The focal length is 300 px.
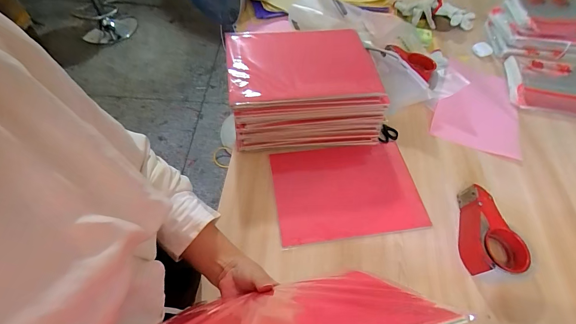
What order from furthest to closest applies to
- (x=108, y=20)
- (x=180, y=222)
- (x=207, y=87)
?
(x=108, y=20) > (x=207, y=87) > (x=180, y=222)

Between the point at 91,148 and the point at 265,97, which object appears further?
the point at 265,97

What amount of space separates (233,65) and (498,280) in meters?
0.655

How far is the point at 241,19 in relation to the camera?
95.1 centimetres

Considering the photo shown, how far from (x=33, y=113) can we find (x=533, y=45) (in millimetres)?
1106

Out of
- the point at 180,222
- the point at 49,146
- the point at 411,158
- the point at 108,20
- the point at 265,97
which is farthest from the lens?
the point at 108,20

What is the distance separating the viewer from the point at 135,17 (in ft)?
7.856

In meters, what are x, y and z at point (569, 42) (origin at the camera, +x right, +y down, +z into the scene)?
(0.777, -0.329, 0.824)

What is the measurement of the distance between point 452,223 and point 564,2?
2.569ft

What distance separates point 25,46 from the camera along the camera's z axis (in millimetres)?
201

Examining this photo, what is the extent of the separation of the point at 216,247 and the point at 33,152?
0.868 feet

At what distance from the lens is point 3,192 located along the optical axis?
0.592 ft

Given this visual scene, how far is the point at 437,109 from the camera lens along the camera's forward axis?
71.1 cm

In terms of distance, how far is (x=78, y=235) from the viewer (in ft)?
0.721

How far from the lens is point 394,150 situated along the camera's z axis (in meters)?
0.682

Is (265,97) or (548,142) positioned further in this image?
(548,142)

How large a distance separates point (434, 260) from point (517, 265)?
13.2 centimetres

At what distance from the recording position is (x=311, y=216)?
0.588 metres

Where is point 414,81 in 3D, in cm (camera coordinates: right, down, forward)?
(28.7, -18.3, 67.7)

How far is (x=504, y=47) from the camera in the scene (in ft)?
2.785

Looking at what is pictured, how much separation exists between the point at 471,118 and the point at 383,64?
24.3 centimetres

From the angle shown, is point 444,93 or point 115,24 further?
point 115,24

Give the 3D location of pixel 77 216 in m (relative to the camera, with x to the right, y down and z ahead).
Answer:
(-0.157, 0.041, 0.222)
